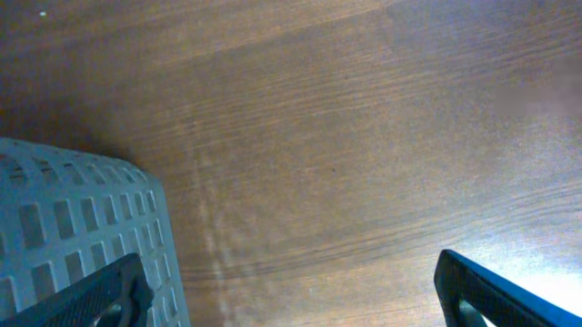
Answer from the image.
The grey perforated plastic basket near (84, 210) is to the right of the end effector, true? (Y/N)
N
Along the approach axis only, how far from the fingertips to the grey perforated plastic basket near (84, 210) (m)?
0.106 m
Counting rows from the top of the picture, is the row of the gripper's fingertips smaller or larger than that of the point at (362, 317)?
smaller
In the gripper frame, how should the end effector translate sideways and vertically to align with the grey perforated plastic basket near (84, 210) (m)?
0.152 m to the left / 0.052 m down
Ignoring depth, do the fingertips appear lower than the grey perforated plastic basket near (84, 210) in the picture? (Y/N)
Y
